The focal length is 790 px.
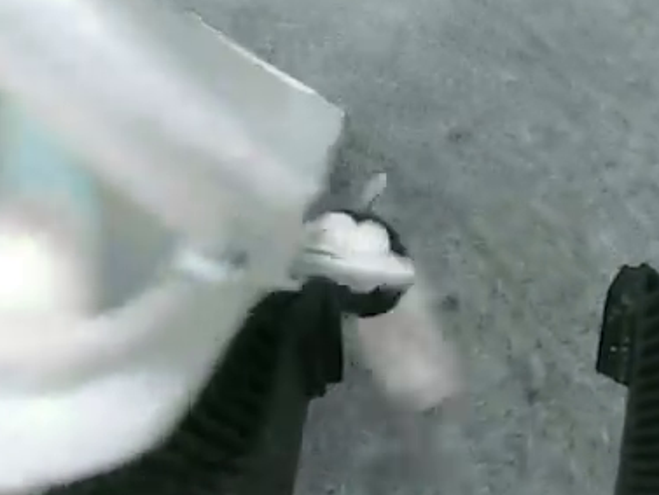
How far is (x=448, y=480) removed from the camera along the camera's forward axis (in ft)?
0.785

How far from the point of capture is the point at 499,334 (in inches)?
9.71

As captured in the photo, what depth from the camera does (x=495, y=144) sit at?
257 millimetres

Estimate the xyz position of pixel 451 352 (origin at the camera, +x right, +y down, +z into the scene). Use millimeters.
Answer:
(38, 33, 245)

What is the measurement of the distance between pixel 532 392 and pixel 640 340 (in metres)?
0.137

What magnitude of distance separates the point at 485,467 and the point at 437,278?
0.059 m

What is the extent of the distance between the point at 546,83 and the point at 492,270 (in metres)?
0.068

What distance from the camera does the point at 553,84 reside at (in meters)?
0.261

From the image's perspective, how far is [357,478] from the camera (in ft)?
0.782

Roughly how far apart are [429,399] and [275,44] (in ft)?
0.410

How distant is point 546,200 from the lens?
254 mm

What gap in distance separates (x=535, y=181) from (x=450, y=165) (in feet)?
0.096

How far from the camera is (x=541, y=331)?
0.247 metres

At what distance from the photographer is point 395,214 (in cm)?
25.2

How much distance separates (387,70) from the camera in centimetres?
26.0

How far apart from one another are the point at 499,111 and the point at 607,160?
41mm

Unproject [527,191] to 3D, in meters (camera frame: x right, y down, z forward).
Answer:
(0.065, -0.018, 0.254)

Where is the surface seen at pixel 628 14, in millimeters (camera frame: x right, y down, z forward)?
(106, -82, 266)
